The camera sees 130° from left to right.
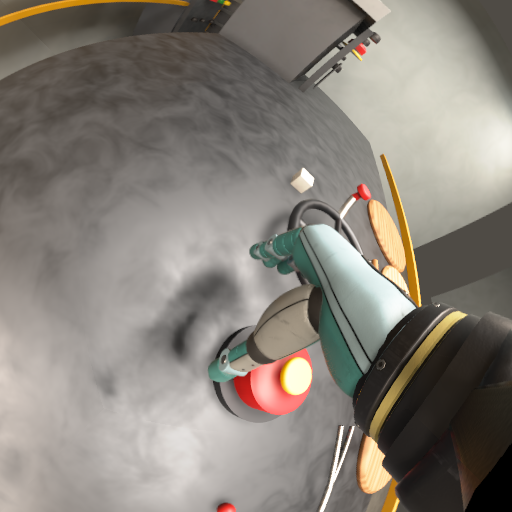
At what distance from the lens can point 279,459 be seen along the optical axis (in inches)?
7.59

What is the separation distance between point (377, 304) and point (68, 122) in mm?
351

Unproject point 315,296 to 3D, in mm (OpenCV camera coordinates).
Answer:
(26, 18, 96)

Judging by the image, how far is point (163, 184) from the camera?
23.9cm

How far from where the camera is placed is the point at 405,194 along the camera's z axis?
2.261 metres

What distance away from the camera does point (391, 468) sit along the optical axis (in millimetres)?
35

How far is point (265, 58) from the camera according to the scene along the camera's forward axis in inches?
25.75

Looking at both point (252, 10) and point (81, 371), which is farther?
point (252, 10)

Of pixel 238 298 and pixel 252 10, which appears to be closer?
pixel 238 298

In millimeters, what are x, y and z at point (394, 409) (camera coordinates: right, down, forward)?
(38, 42, 44)

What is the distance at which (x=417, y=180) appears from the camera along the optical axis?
2060 millimetres

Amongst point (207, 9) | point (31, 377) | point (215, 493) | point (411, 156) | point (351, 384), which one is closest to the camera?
point (351, 384)

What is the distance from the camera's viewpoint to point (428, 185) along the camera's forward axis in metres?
2.037

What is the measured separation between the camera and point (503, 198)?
5.138 feet

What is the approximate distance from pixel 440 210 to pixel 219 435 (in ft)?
10.623

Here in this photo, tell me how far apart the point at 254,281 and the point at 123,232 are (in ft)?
0.518

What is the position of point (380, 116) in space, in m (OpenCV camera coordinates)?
(1.250, -1.401, 1.719)

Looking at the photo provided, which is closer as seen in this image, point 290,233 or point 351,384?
point 351,384

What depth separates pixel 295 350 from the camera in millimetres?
104

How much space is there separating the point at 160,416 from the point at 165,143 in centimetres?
31.5

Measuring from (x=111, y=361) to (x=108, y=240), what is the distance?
0.361 ft

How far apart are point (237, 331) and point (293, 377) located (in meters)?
0.077

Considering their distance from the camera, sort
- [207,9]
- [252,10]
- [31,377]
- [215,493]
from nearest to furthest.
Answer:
1. [31,377]
2. [215,493]
3. [252,10]
4. [207,9]
